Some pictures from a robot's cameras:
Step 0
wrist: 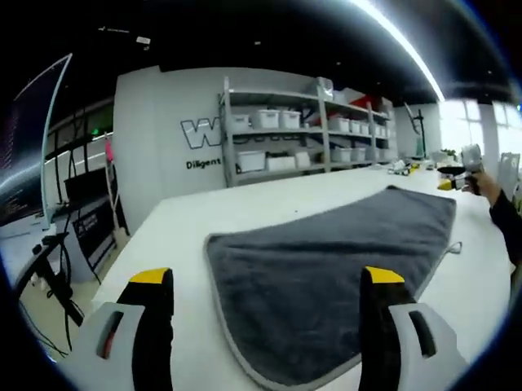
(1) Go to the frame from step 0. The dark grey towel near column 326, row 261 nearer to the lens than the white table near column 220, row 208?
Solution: Yes
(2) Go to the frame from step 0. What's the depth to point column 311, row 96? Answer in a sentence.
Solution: Point column 311, row 96 appears at a camera distance of 2294 mm.
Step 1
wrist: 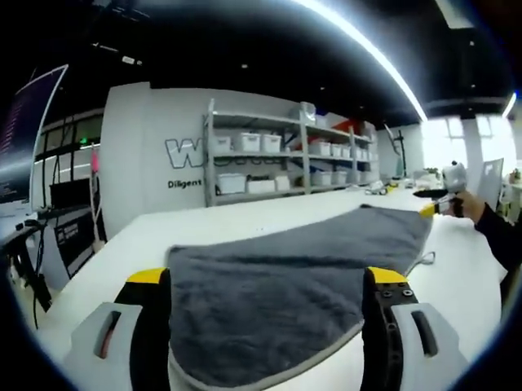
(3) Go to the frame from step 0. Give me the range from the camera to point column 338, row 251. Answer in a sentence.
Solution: From where the picture was taken, point column 338, row 251 is about 255 mm away.
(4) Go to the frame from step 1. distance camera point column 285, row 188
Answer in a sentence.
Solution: The z-distance from the camera to point column 285, row 188 is 2869 mm.
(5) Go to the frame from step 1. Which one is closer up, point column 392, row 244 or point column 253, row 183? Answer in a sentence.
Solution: Of point column 392, row 244 and point column 253, row 183, the camera is closer to point column 392, row 244.
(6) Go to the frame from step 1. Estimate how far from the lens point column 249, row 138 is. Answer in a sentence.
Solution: The distance from the camera to point column 249, row 138 is 2201 mm.
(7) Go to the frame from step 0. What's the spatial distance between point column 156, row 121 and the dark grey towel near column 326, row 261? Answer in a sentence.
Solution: Measured in 3D, the distance from point column 156, row 121 to the dark grey towel near column 326, row 261 is 2749 mm.
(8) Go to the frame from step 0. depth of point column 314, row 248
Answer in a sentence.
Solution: The depth of point column 314, row 248 is 274 mm.
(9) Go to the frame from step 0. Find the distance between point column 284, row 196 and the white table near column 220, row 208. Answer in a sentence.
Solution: A straight line from point column 284, row 196 to the white table near column 220, row 208 would be 251 mm long.
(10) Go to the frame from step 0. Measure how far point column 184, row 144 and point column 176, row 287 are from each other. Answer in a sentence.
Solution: The actual distance between point column 184, row 144 and point column 176, row 287 is close to 2523 mm.
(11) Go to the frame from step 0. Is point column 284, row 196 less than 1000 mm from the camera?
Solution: Yes
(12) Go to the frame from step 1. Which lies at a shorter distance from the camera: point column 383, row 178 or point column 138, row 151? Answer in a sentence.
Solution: When point column 383, row 178 and point column 138, row 151 are compared by distance to the camera, the closer is point column 138, row 151.
